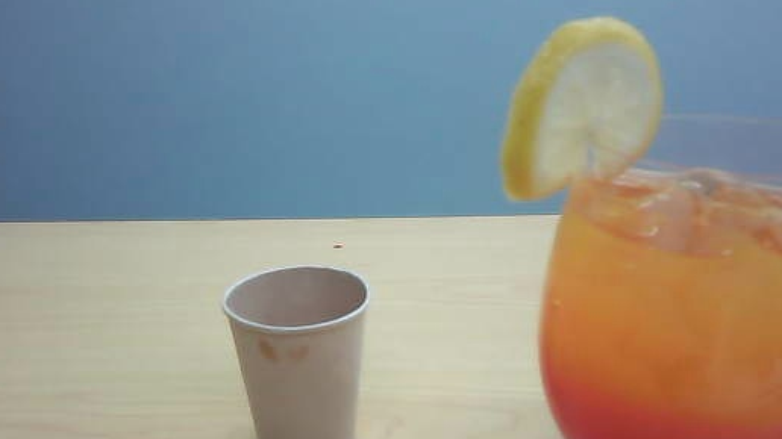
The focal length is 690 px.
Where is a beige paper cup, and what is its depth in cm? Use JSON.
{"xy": [299, 365], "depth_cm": 32.4}
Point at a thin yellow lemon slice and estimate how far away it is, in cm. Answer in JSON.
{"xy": [582, 106], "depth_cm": 16.9}
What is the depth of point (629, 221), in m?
0.157
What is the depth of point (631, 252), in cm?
15.6
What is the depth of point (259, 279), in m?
0.368
